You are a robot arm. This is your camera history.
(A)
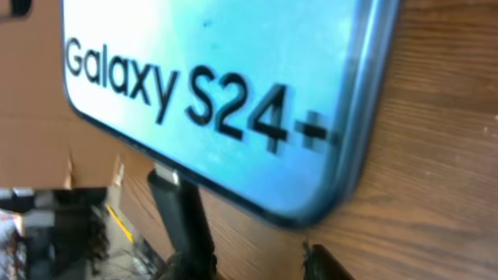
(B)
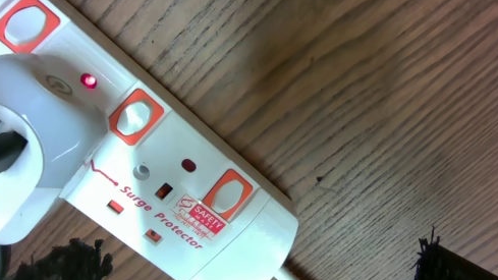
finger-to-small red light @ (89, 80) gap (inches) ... 4.0
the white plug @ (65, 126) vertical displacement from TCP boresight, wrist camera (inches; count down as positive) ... -1.1
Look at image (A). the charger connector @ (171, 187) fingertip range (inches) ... 1.6
